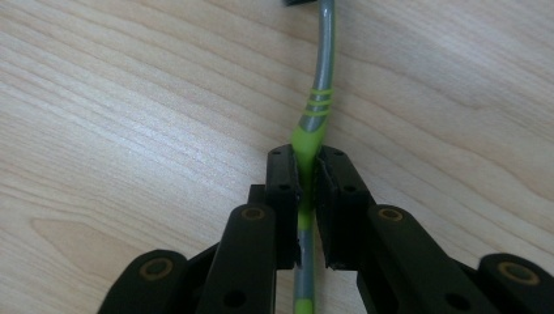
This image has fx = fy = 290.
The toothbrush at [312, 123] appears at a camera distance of 9.0 cm.
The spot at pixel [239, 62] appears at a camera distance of 11.0 cm.
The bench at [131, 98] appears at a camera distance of 11.4 cm.
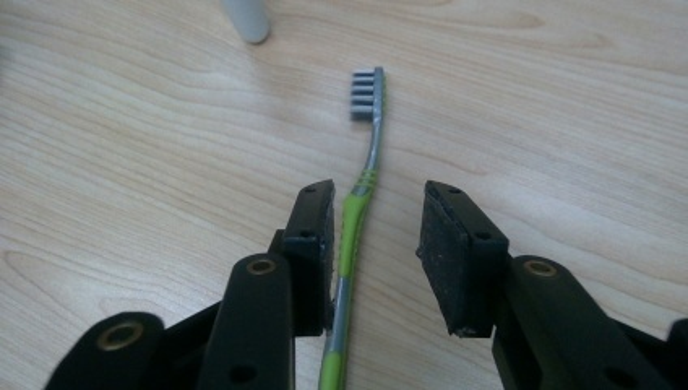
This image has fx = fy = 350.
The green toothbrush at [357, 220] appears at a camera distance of 15.9 cm.
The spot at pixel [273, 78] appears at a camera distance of 19.3 cm.
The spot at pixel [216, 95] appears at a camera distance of 19.2 cm.
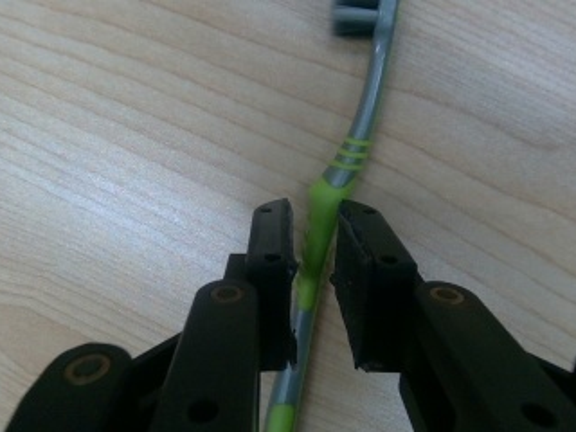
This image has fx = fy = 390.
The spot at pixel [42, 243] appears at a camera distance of 12.5 cm.
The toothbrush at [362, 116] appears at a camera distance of 10.9 cm.
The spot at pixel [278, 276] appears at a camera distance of 7.6 cm.
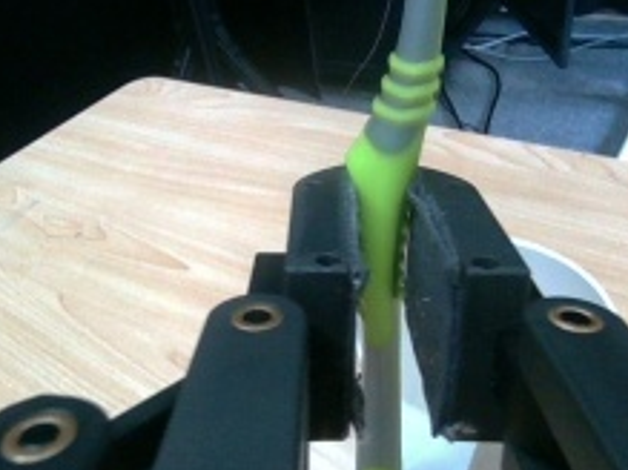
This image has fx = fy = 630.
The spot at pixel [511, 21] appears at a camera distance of 213.9 cm.
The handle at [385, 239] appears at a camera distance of 10.0 cm.
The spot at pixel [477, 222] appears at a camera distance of 8.7 cm.
